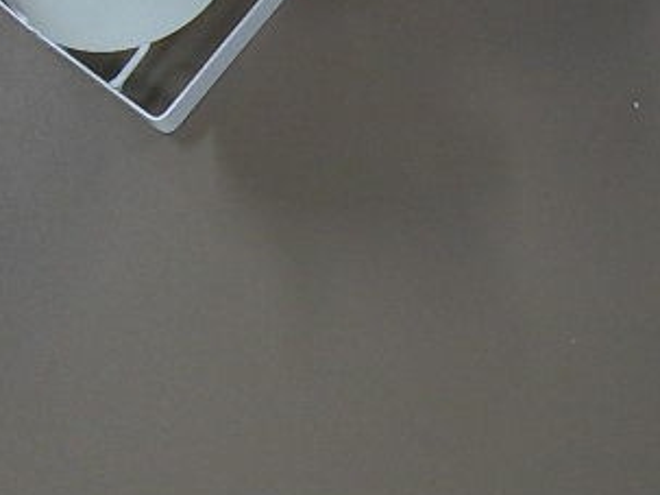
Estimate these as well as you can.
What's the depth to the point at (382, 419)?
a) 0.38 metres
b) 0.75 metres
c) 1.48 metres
a
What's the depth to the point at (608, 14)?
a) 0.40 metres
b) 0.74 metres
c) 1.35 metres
a
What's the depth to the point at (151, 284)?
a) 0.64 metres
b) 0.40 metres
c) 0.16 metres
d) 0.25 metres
b
